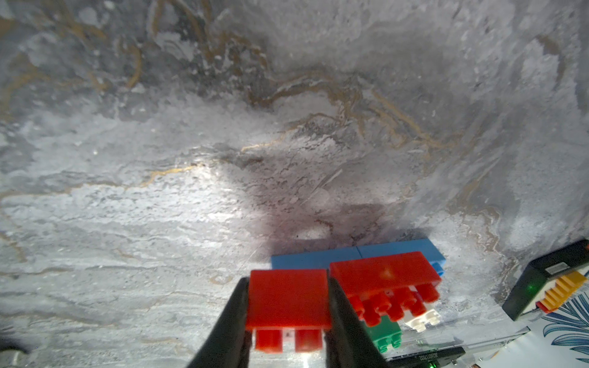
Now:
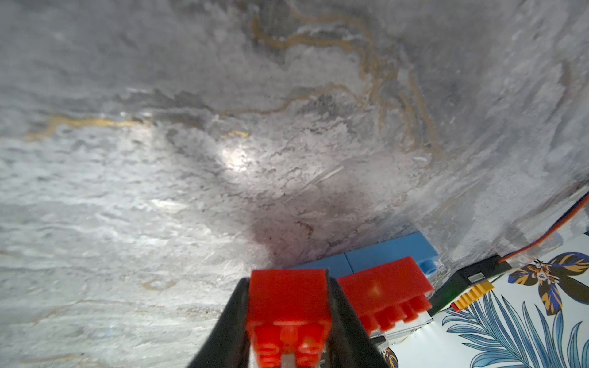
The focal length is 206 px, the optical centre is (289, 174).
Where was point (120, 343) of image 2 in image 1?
[200, 331]
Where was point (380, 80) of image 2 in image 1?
[349, 102]
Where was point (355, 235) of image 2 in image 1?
[376, 228]
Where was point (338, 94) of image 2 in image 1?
[319, 120]
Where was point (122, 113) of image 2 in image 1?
[185, 162]
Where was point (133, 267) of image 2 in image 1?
[202, 265]
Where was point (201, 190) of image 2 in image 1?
[238, 203]
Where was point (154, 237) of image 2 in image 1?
[212, 241]
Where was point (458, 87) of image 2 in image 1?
[426, 88]
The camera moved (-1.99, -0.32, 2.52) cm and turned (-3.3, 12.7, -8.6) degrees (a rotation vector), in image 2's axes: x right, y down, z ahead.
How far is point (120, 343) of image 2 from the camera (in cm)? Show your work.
Match in image 1: (200, 331)
Lens distortion: small, but non-square pixels can throw off triangulation
Depth by eye ≈ 13.6 cm
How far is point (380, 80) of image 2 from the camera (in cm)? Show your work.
Match in image 1: (349, 102)
Lens distortion: small
Without the rotation = (349, 102) rotated by (3.3, -12.7, 8.6) degrees = (313, 98)
Disparity in x = 313 - 380 = -67 px
Pixels from centre = 313 - 289 = 24 px
Depth = (focal length * move right - pixels from centre * move ahead) / disparity = (206 * (-1.99) - 24 * 2.52) / (-67) = (-409.94 - 60.48) / (-67) = -470.42 / (-67) = 7.0 cm
